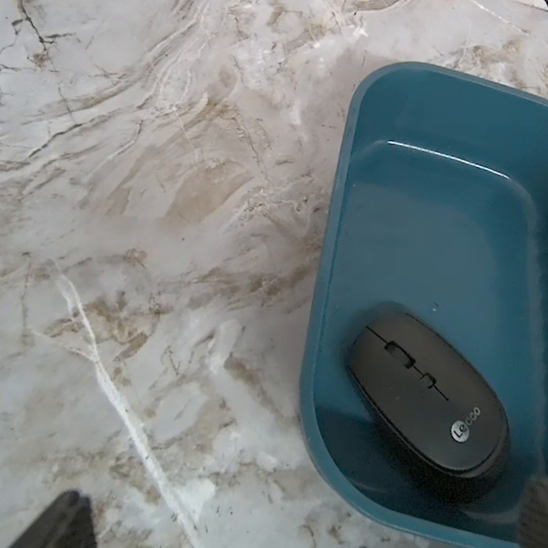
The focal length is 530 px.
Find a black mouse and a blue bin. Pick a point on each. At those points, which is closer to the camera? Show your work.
Black mouse: pixel (435, 405), depth ≈ 27.4 cm
Blue bin: pixel (473, 220), depth ≈ 35.9 cm
Compare the depths: 27.4 < 35.9
Answer: black mouse
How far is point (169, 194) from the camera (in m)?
0.331
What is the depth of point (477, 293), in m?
0.336
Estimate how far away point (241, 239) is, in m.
0.326
